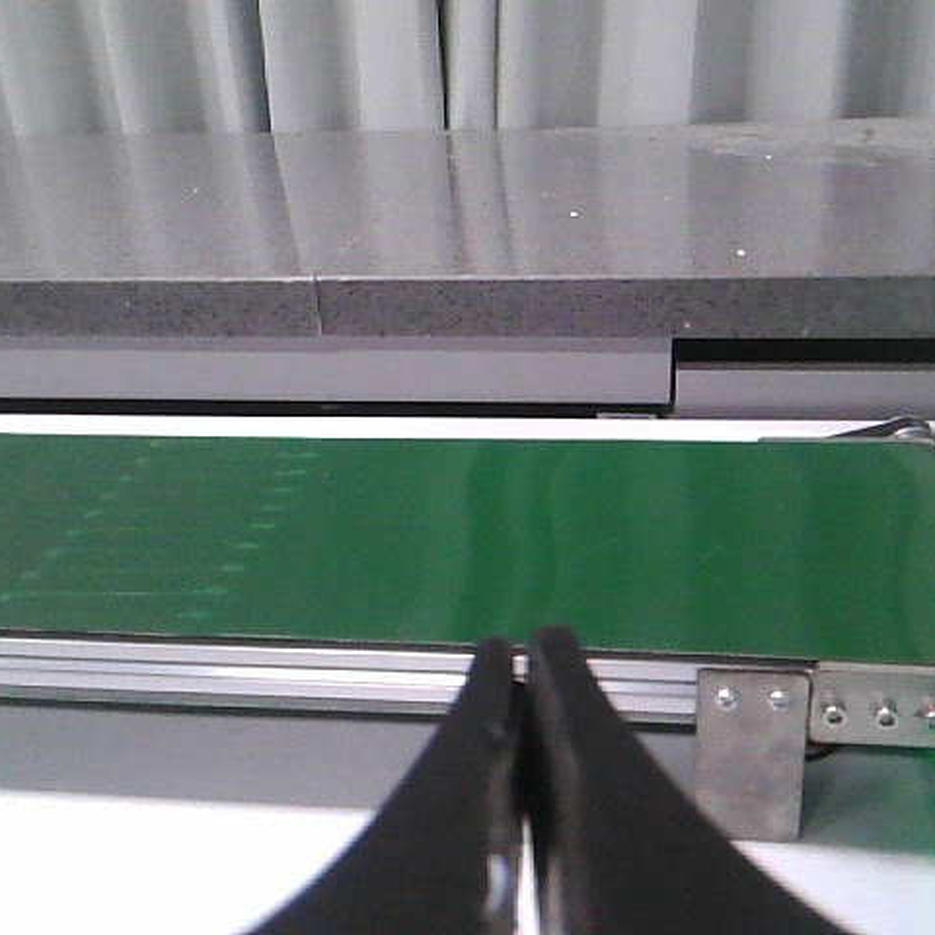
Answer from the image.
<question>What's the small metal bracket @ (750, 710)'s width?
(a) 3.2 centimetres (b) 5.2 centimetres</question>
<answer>(a) 3.2 centimetres</answer>
